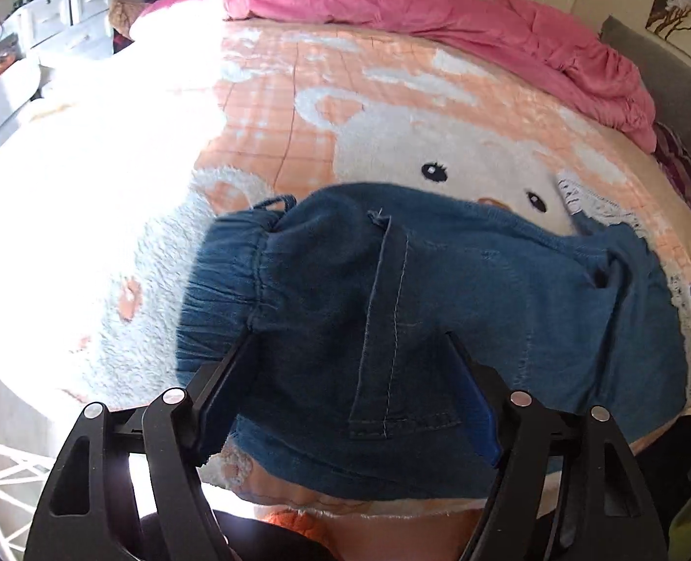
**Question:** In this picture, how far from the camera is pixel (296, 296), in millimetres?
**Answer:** About 116 mm.

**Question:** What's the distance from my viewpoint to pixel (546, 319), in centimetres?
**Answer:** About 14.4 cm.

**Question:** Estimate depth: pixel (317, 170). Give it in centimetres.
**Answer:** About 22.7 cm.

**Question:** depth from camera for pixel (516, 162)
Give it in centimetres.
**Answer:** About 29.1 cm.

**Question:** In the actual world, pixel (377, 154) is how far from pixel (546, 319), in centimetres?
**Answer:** About 19.3 cm.

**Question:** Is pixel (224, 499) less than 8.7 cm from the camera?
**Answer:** Nope.

